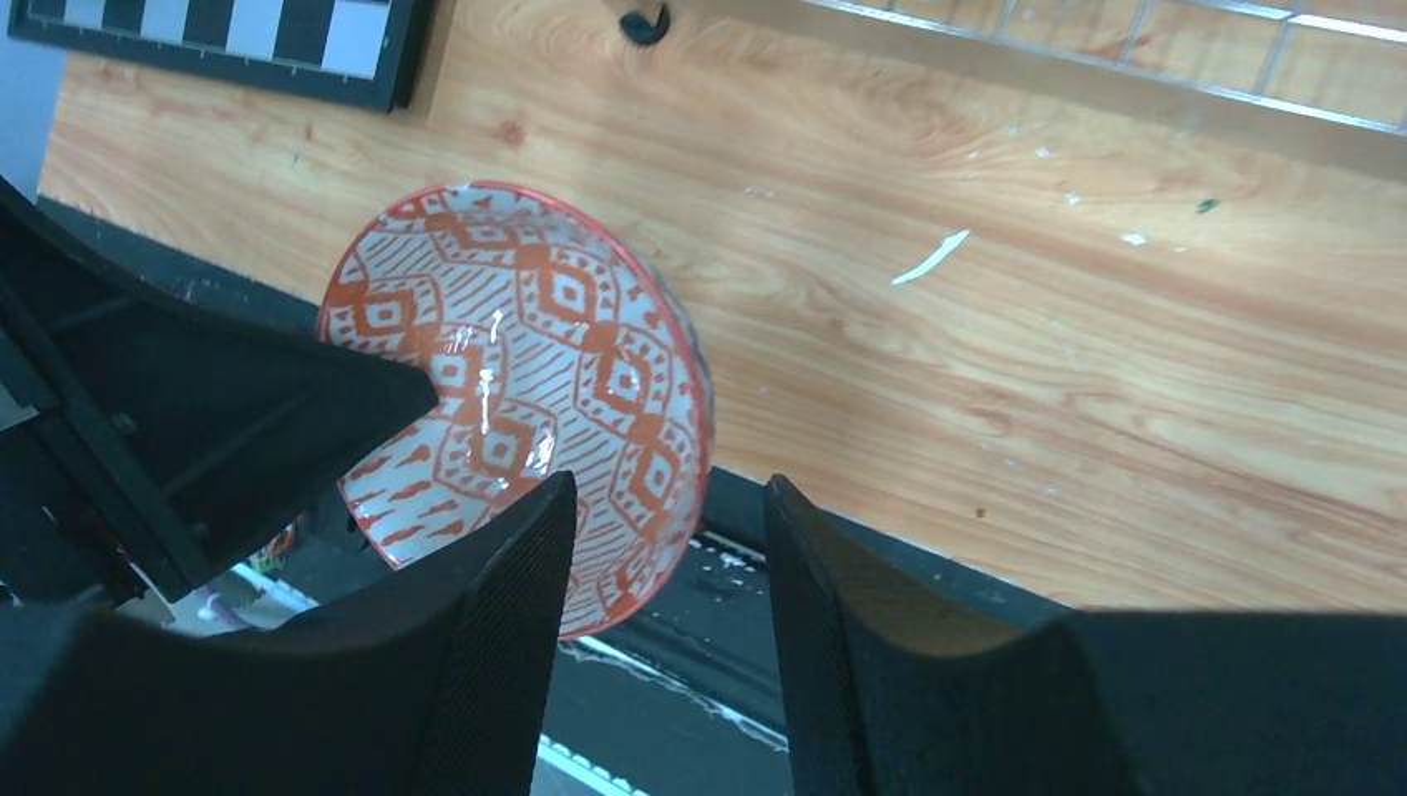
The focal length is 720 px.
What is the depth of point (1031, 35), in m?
0.27
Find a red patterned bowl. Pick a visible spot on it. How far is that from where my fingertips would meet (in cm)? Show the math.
Where the fingertips would meet: pixel (668, 488), depth ≈ 14.9 cm
Red patterned bowl: pixel (490, 291), depth ≈ 20.6 cm
Ahead = object depth - fingertip depth = 20.6 - 14.9 = 5.7 cm
Right of the fingertips ≈ -5.4 cm
Down from the fingertips ≈ -4.9 cm
Straight-line distance = √(ahead² + right² + down²) = √(5.7² + (-5.4)² + (-4.9)²) = 9.3 cm
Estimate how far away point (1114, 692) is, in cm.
3.2
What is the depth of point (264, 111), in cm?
40.0
